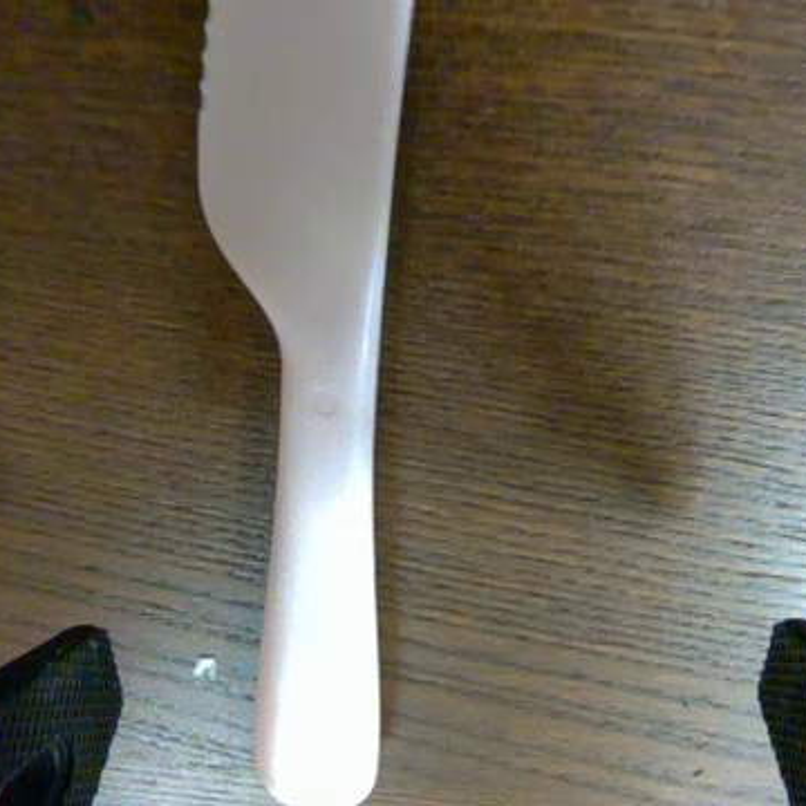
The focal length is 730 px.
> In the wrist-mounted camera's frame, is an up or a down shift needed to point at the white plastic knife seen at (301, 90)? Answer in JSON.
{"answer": "up"}
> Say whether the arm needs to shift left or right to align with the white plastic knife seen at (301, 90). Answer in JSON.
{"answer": "left"}
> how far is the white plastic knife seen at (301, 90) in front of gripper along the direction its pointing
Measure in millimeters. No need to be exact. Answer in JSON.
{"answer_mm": 14}
